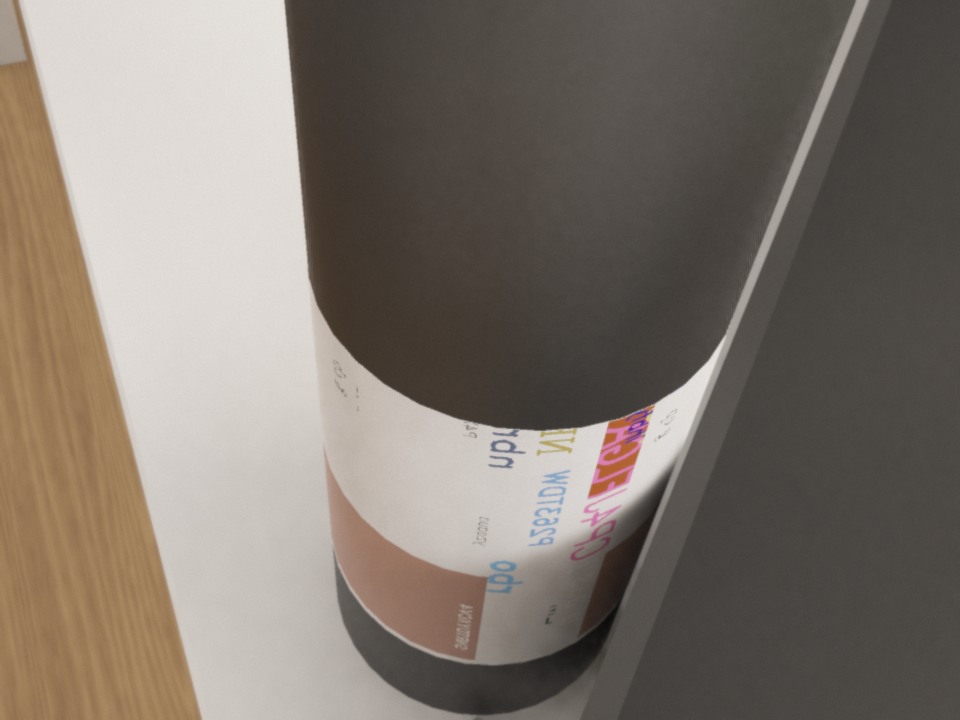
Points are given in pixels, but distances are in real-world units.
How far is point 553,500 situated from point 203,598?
0.16 m

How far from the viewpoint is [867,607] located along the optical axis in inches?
14.22

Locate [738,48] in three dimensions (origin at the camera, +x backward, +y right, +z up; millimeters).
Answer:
(-150, 33, 40)

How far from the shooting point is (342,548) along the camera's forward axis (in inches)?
11.84

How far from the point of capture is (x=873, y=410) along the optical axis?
0.41 m

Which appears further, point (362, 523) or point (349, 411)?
point (362, 523)

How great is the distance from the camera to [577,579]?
0.889ft

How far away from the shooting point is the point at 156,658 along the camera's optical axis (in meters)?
1.28

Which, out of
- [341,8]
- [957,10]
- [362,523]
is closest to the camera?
[341,8]

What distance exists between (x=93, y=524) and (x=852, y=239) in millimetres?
1118

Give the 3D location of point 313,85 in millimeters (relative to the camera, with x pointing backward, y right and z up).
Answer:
(-173, -25, 41)

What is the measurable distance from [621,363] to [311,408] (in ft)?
0.70

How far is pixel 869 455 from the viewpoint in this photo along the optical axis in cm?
39.4

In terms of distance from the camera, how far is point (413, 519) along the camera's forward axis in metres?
0.25

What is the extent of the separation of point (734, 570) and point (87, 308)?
1.33 metres

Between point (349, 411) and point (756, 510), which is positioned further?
point (756, 510)

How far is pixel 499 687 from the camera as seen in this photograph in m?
0.32

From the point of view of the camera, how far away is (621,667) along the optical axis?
0.22m

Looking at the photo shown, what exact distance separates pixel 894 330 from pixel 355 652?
0.23 meters

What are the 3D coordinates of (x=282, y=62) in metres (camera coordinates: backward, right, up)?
(-0.495, -0.084, 0.127)

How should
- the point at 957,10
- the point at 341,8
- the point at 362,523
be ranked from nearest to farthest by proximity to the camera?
the point at 341,8
the point at 362,523
the point at 957,10

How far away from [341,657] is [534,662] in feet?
0.22
